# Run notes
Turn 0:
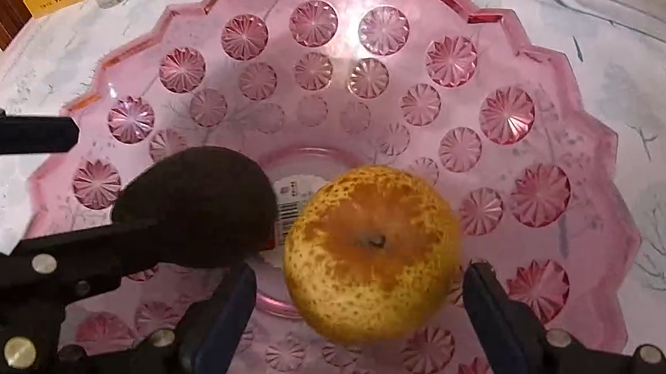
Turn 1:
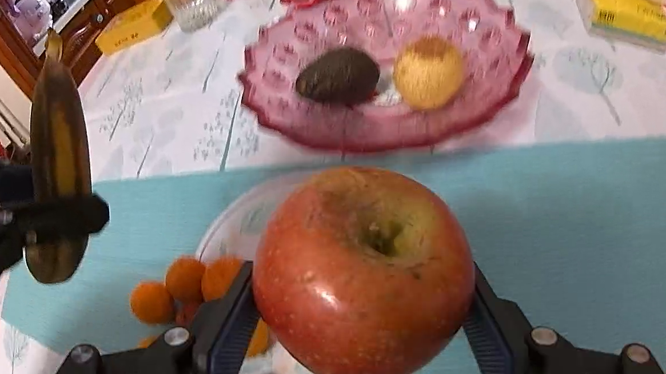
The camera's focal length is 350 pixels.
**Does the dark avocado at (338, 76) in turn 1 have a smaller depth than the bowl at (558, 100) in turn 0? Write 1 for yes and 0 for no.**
0

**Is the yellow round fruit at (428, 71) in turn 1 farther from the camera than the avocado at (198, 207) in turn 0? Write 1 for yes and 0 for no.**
1

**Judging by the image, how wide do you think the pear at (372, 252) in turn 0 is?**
around 6.7 cm

